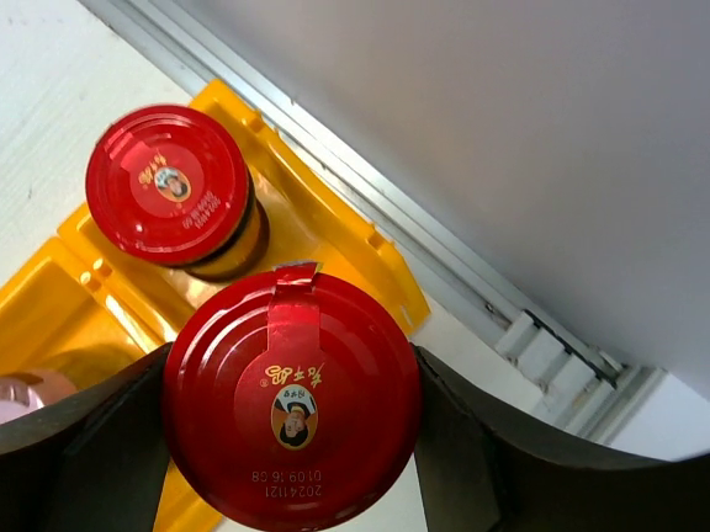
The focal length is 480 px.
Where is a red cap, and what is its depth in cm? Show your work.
Location: (292, 403)
Endpoints: (199, 309), (383, 493)
Size in the image = √((383 − 199)² + (493 − 309)²) = 260 px
Actual size ≈ 6.2 cm
Distance from the camera = focal length × actual size ÷ size in the image = 480 × 6.2 ÷ 260 = 11.4 cm
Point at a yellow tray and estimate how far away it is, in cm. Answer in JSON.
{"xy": [59, 308], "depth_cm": 29.1}
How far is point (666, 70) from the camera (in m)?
0.144
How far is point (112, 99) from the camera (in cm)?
33.4
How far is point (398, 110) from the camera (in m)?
0.275
